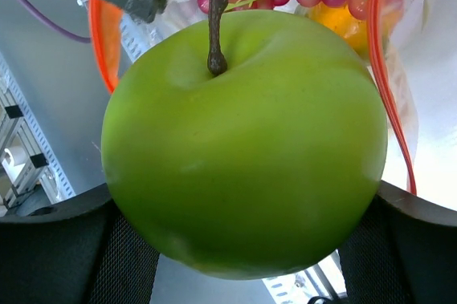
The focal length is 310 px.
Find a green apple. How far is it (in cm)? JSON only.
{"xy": [246, 141], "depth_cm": 7.2}
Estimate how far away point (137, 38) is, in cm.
41.5
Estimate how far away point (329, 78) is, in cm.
8.2
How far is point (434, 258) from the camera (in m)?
0.064
